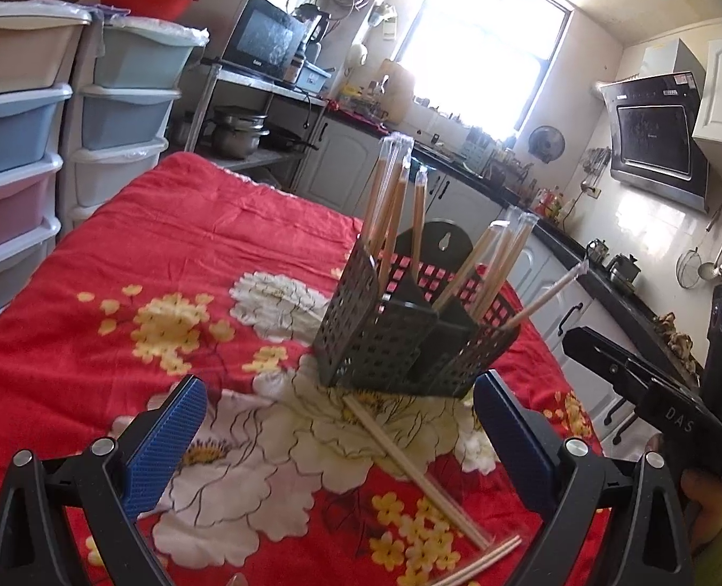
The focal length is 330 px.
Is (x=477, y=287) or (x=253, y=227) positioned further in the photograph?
(x=253, y=227)

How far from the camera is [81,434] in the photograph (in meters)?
0.13

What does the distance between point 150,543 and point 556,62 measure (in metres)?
3.10

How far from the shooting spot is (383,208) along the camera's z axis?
0.27 meters

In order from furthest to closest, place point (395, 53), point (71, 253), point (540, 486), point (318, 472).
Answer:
point (395, 53) → point (71, 253) → point (318, 472) → point (540, 486)

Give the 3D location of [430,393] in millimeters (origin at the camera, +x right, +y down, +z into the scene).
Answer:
(73, 104, 326)

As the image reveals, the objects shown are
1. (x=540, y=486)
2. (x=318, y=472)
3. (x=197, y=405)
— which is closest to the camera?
(x=540, y=486)

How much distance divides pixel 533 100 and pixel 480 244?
254.2 centimetres

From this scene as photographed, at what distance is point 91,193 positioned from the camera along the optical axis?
0.59 m

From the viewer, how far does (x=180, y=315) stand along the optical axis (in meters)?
0.26

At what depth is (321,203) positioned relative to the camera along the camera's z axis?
2.08 m

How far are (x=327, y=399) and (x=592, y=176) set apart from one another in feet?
8.09

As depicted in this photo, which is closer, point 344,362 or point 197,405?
point 197,405

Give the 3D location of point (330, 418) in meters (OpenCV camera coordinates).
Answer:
(-0.024, 0.103, 0.255)

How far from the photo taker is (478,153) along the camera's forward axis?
220.7 centimetres

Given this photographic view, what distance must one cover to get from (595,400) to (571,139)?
2.27 m

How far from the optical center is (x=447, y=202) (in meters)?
1.91

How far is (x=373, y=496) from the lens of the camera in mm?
210

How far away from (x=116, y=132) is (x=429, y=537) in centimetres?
94.1

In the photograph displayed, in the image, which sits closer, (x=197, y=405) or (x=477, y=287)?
(x=197, y=405)

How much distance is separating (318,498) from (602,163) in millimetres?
2546

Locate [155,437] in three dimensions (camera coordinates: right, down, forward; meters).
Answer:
(-0.052, 0.038, 0.067)

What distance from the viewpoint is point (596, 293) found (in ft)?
2.56
